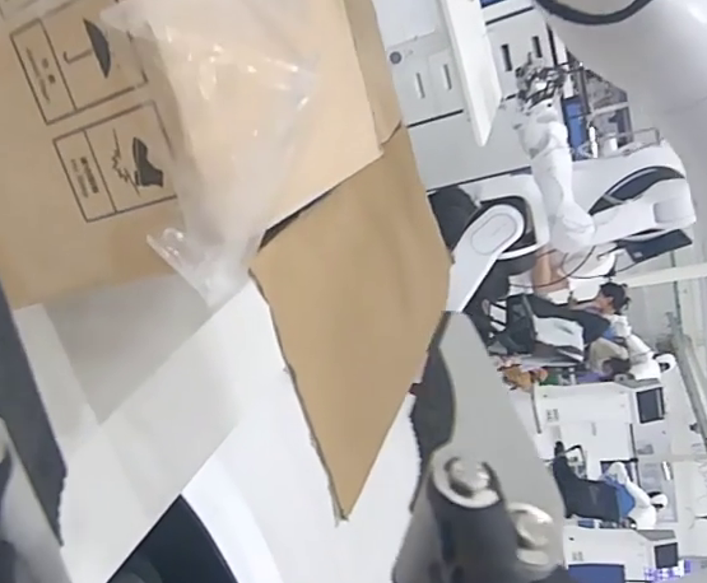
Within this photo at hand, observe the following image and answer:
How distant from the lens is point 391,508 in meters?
2.623

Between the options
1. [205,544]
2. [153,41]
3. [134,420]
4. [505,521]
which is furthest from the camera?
[205,544]

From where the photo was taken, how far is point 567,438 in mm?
5346

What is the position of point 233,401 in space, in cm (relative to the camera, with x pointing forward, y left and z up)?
(48.6, 9.5, -8.9)

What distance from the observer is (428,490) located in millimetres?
90

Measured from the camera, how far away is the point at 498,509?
0.087m

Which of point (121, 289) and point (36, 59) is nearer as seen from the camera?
point (36, 59)

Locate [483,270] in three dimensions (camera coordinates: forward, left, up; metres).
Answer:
(2.187, -0.428, 0.069)

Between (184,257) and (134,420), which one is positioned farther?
(134,420)

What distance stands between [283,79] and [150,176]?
0.070 meters

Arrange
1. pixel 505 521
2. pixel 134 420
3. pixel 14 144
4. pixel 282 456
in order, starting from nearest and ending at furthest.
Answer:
pixel 505 521 < pixel 14 144 < pixel 134 420 < pixel 282 456

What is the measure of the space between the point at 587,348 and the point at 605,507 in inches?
111.84

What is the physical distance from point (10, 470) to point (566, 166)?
6.618 feet

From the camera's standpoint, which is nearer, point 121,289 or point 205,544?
point 121,289

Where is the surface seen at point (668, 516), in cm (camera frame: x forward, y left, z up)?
(574.7, -270.6, -196.7)

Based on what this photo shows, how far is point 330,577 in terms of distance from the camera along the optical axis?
2005 mm

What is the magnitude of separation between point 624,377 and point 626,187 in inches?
140.59

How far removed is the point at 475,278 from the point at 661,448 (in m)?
4.220

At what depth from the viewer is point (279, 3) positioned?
9.28 inches

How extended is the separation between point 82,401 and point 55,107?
0.195m

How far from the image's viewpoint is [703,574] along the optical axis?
1.738 feet

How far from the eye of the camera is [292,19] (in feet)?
0.800

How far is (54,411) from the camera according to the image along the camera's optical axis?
1.020 feet
